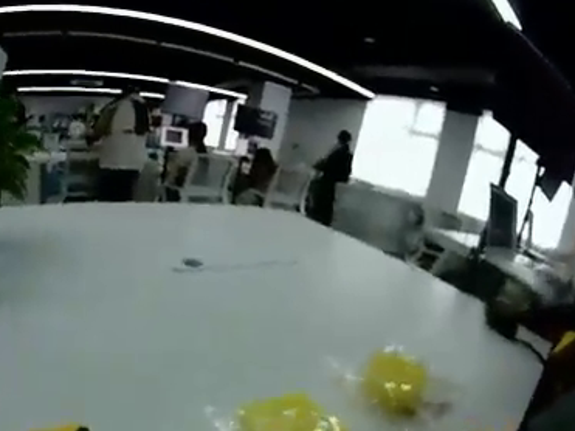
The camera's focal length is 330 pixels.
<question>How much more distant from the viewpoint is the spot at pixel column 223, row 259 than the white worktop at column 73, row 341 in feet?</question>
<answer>1.2</answer>
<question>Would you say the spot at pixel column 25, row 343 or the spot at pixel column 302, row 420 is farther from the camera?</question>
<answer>spot at pixel column 25, row 343</answer>
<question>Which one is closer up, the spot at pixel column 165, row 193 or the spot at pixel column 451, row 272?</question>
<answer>spot at pixel column 451, row 272</answer>
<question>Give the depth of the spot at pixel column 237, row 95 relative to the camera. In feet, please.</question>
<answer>21.2</answer>
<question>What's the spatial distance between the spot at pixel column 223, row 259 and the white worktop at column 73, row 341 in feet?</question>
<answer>1.3</answer>
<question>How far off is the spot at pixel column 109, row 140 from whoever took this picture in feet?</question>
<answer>7.6</answer>
